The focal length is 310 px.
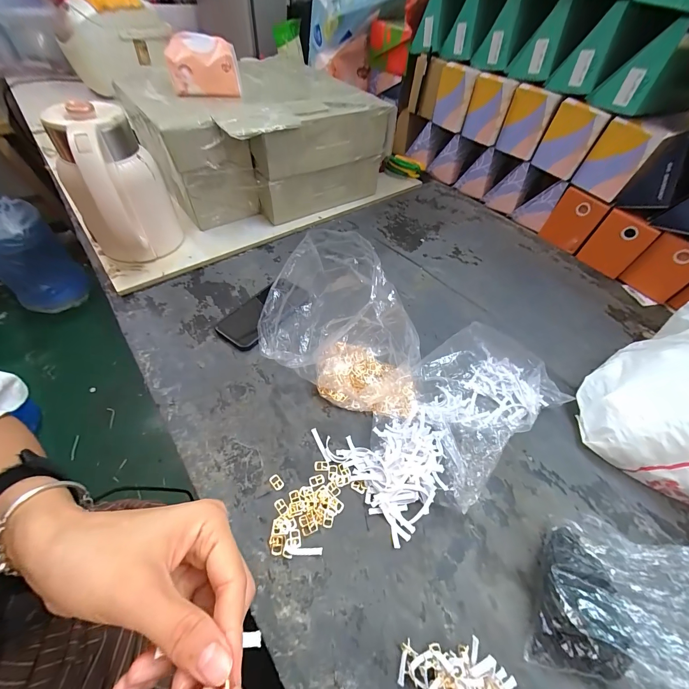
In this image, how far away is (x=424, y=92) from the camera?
77.5 centimetres

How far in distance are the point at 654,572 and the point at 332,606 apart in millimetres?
317

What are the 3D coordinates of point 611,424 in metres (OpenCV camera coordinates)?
(0.363, 0.109, 0.416)

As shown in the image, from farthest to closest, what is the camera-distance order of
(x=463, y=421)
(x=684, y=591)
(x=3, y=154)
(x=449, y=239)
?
(x=3, y=154), (x=449, y=239), (x=463, y=421), (x=684, y=591)

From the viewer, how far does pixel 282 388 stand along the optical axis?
0.47 meters

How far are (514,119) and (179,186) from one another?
741 millimetres

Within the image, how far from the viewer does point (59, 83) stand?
1323 mm

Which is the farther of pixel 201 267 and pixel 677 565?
pixel 201 267

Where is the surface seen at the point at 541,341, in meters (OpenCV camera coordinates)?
(0.390, -0.007, 0.606)

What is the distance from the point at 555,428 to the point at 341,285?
37.7 cm

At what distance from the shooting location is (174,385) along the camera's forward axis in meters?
0.45

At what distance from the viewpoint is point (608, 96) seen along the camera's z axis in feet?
1.85

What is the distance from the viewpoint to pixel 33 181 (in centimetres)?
148.6

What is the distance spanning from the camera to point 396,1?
2.802 feet

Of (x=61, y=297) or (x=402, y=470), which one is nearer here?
(x=402, y=470)

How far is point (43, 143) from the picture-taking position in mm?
915

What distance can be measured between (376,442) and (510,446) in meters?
0.19

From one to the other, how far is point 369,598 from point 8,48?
2.33 meters

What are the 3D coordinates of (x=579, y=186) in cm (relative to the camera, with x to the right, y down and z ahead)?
(50.1, -33.8, 65.3)

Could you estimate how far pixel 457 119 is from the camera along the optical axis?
756mm

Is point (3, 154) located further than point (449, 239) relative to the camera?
Yes

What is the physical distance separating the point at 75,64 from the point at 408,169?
141.8 cm

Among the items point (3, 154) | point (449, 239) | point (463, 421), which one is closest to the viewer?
point (463, 421)
